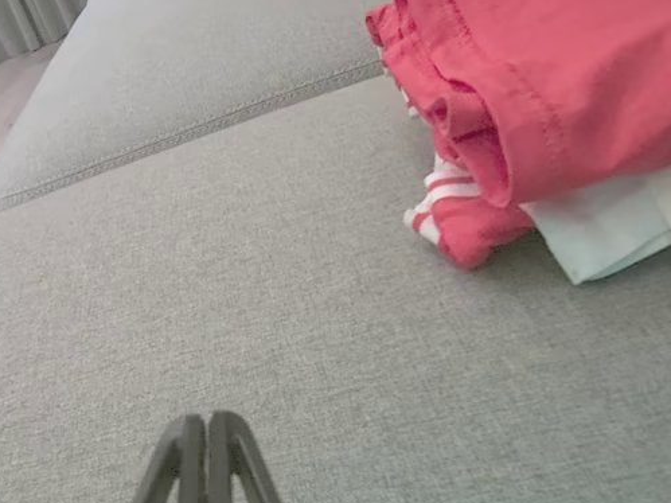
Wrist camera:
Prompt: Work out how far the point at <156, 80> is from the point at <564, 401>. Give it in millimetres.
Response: ~584 millimetres

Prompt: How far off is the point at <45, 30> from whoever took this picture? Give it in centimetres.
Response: ~357.2 centimetres

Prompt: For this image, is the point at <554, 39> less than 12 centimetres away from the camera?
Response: no

